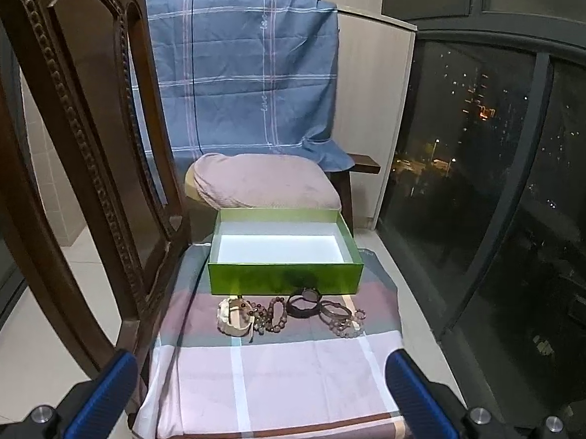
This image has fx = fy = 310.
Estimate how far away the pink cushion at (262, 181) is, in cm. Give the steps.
True size ≈ 36.7 cm
Opposite edges: (193, 181), (330, 182)
Size in pixels = √((330 − 193)² + (182 − 181)²) = 137 px
Distance = focal length × true size / size in pixels = 310 × 36.7 / 137 = 83.0 cm
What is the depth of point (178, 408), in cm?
37.2
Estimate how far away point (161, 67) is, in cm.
104.5
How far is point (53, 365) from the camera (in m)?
0.828
